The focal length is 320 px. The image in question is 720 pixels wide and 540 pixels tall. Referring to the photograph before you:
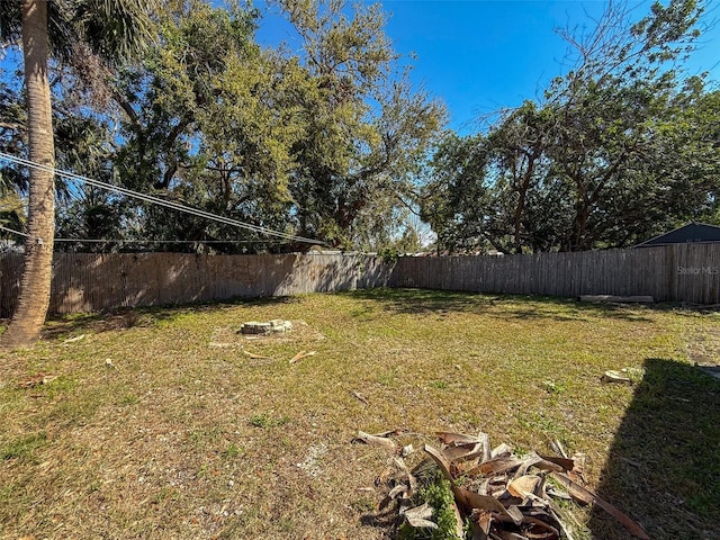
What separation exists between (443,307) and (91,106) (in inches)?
319

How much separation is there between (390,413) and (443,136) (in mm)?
9456

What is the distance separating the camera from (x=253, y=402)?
290 centimetres

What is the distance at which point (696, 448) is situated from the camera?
2107 millimetres

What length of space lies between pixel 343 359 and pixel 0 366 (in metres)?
3.97

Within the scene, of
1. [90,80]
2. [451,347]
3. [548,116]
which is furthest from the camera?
[548,116]

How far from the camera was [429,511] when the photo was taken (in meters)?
1.50

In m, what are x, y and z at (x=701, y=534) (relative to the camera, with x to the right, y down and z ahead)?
(1.57, 1.22, 1.49)

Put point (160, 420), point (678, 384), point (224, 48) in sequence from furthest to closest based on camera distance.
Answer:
1. point (224, 48)
2. point (678, 384)
3. point (160, 420)

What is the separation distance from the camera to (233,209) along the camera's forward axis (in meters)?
8.37

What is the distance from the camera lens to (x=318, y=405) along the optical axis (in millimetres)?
2824

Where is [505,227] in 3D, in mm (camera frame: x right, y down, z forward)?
(5028, -1456, 11172)

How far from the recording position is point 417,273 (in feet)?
41.2

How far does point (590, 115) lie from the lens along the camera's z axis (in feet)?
25.6

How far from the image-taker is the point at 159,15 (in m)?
5.41

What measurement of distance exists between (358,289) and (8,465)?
10.1m

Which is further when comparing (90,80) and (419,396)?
(90,80)

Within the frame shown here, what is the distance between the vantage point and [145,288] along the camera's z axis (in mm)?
7809

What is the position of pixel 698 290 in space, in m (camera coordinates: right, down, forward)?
(7.17, 0.44, 6.87)

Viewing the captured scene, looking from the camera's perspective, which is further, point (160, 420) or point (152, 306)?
point (152, 306)

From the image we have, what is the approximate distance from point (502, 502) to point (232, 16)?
8.93m

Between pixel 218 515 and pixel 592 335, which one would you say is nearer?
pixel 218 515

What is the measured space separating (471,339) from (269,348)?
9.66ft
